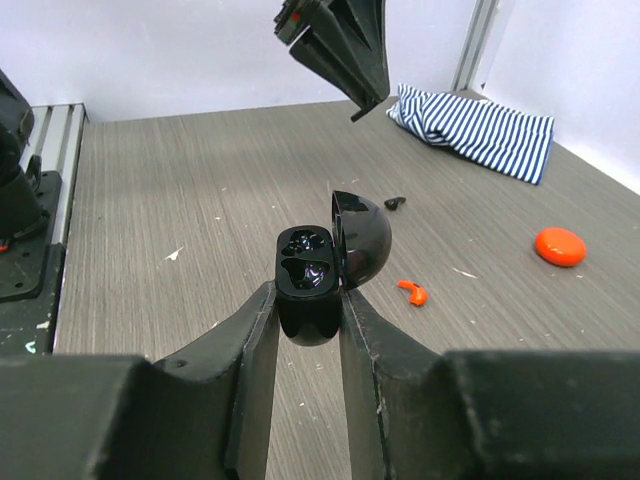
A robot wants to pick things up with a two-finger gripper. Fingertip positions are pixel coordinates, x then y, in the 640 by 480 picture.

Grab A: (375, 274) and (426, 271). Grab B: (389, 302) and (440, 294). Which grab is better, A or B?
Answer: B

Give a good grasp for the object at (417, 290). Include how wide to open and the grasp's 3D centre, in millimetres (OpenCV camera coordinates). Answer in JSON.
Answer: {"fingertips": [[393, 307], [433, 288]], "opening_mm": 49, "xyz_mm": [92, 49, 365]}

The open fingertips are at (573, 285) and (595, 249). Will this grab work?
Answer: No

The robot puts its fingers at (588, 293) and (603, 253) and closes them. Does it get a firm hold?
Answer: No

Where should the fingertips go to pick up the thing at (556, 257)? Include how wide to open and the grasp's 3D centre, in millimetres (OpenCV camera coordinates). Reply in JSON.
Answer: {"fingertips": [[525, 236], [590, 269]], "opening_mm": 70, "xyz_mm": [261, 9, 421]}

